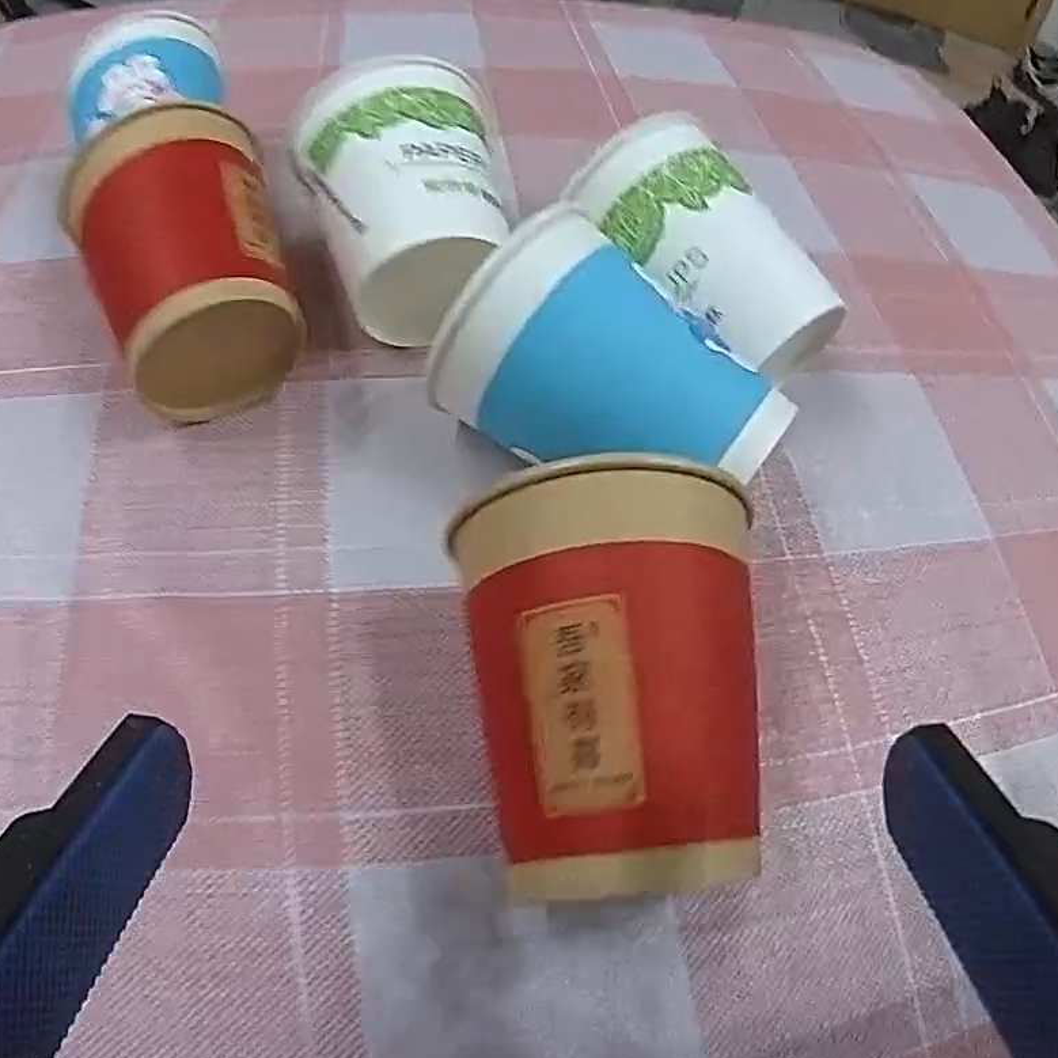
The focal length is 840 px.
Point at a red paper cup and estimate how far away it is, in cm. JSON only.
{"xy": [606, 577], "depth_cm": 15.8}
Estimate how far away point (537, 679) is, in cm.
15.6
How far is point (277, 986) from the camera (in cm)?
15.8
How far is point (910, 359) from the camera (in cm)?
31.1
